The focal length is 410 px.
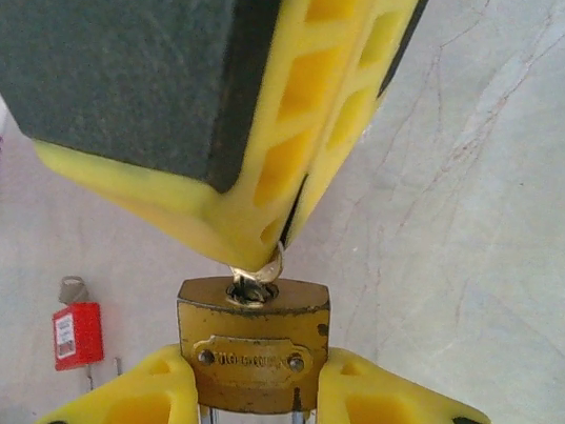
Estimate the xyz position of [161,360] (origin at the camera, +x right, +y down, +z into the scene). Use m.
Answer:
(-0.024, 0.029, 0.080)

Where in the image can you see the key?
(256, 274)

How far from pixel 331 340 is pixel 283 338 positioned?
0.409 feet

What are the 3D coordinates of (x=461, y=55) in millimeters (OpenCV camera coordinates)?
(75, -66, 179)

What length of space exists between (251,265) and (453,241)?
4.89 inches

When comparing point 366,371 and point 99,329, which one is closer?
point 366,371

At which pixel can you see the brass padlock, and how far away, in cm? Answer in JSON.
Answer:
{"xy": [253, 344], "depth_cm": 7.6}

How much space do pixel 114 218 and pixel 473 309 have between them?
265mm

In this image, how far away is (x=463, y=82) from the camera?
17.7cm

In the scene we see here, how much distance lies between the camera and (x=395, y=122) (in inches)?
7.58

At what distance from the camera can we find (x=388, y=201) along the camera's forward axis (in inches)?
7.41

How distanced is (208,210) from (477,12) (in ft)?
0.592

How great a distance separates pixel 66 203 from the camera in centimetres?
37.7

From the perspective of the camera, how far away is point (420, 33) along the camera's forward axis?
7.56 inches

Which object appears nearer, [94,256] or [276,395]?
[276,395]

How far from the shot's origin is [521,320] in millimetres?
151

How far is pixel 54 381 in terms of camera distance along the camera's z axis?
34.3cm

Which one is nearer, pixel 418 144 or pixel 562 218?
pixel 562 218

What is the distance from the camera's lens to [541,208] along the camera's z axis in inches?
6.04
